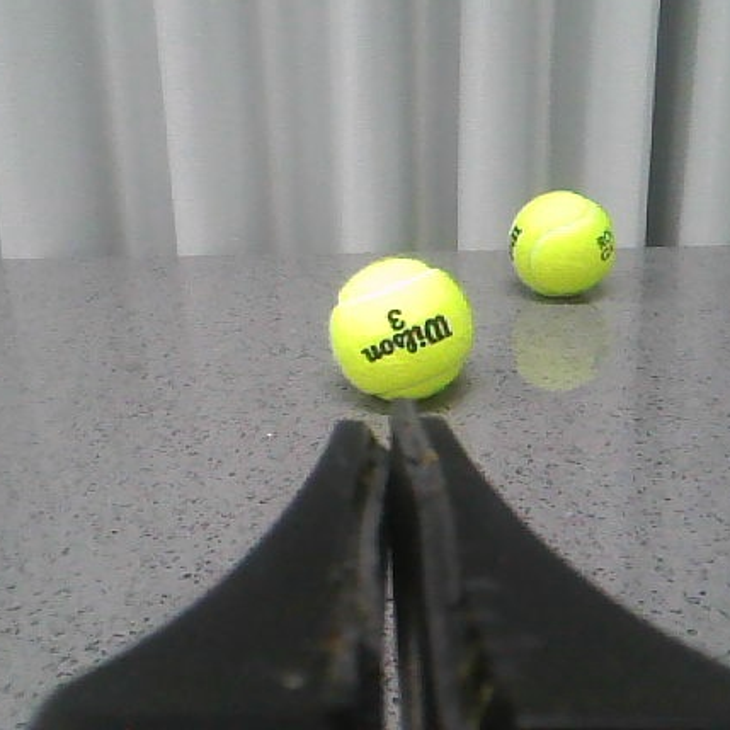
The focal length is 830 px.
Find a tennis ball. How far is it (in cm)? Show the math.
Location: (400, 330)
Endpoints: (329, 329), (473, 329)
Size in the image = 473 − 329 = 144 px
Real size ≈ 6.8 cm
Depth = focal length × real size / size in the image = 830 × 6.8 / 144 = 39.2 cm
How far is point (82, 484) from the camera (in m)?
0.339
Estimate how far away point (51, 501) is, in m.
0.329
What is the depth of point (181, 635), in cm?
6.3
